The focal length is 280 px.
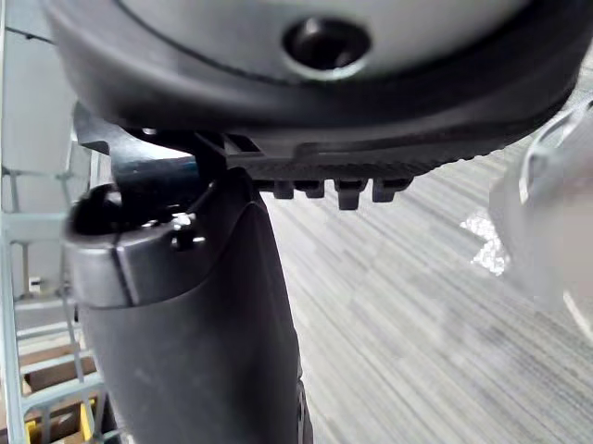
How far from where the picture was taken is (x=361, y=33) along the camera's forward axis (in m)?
0.041

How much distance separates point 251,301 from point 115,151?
0.145ft

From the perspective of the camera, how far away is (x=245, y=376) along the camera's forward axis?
64 millimetres

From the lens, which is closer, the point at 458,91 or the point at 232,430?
the point at 458,91

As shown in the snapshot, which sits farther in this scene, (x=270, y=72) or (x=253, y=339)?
(x=253, y=339)

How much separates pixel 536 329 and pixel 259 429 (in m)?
0.576

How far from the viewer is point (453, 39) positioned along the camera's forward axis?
0.043m

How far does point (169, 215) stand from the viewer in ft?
0.201

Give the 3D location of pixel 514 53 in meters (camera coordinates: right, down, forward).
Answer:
(0.034, -0.028, 0.044)

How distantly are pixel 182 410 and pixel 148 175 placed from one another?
51 millimetres

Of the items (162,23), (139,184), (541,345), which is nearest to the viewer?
(162,23)

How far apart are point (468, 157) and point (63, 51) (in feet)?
0.302

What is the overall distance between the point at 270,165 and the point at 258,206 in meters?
0.013

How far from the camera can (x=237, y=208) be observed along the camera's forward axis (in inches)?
2.45

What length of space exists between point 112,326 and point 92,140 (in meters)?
0.041

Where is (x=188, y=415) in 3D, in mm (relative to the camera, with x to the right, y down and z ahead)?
(-25, 41, 61)

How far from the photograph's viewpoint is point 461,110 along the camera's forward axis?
49 mm

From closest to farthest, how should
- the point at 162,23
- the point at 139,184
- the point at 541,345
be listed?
the point at 162,23 → the point at 139,184 → the point at 541,345

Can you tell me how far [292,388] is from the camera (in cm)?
8.3

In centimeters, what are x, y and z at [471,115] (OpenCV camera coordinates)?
(3.0, -2.0, 5.0)

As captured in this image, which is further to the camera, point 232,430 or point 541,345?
point 541,345

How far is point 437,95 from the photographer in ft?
0.155

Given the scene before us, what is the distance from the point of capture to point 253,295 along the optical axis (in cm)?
6.5
